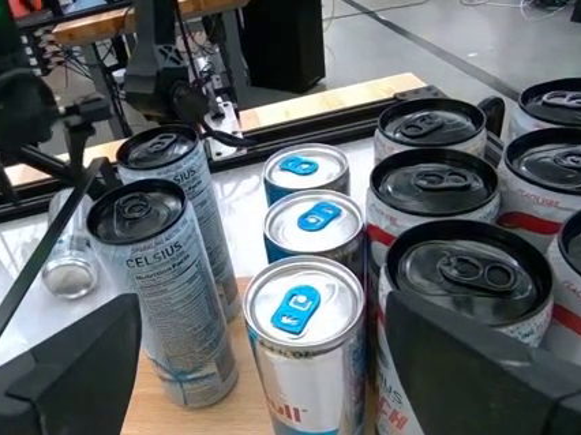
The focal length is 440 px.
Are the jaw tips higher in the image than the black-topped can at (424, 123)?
nope

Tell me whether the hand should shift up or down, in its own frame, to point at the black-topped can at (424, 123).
up

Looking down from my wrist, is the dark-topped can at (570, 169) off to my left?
nope

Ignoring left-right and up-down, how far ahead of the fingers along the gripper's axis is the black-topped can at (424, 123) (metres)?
about 0.167 metres

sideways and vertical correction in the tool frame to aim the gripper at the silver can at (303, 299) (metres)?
right 0.023 metres / down 0.035 metres

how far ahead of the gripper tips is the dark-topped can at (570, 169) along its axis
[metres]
about 0.094 metres

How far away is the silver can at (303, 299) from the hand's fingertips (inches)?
about 3.5 inches

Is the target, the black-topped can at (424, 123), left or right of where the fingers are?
right

